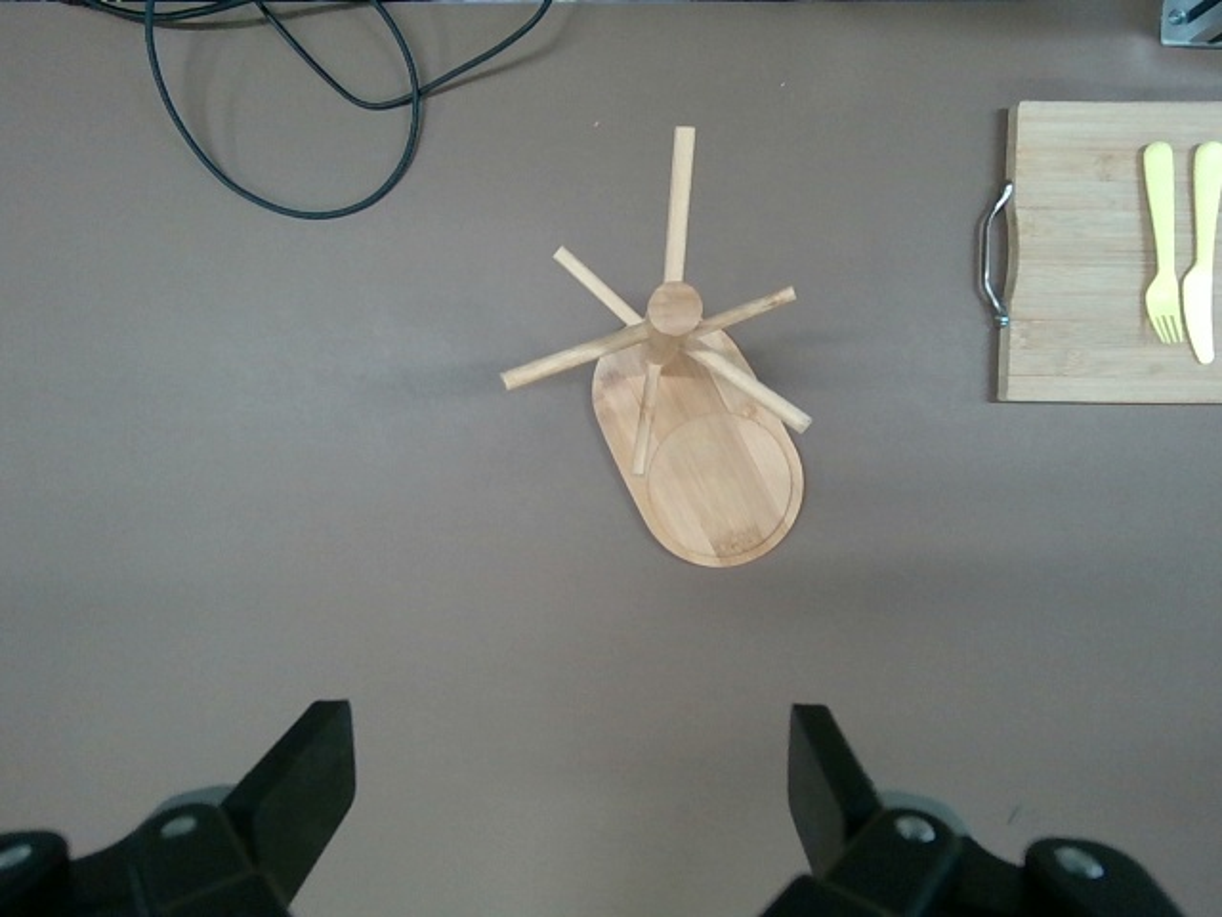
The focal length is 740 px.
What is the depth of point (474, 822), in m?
0.642
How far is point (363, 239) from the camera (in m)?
0.612
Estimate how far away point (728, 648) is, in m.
0.631
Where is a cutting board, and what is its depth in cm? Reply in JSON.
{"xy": [1079, 342], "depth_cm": 59.8}
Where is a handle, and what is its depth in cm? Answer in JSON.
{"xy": [1159, 167], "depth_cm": 58.3}
